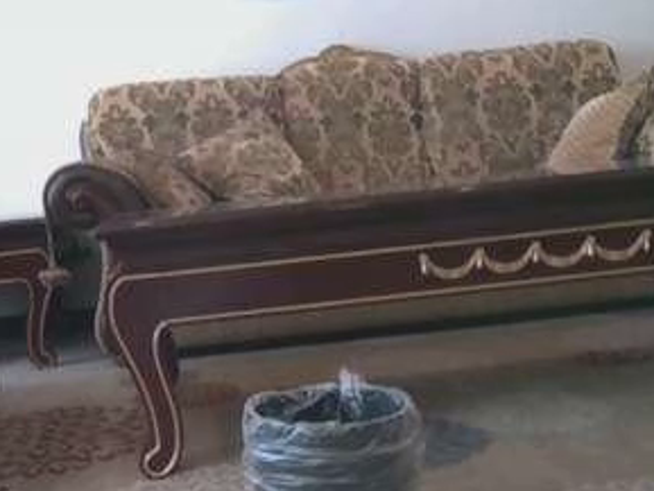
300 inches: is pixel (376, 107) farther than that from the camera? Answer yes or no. No.
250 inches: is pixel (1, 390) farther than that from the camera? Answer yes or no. No.
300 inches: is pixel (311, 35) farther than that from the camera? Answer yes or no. No.
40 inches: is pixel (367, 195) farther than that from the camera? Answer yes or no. Yes.
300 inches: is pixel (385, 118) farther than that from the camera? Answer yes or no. No.
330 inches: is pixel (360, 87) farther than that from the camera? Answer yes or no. No.
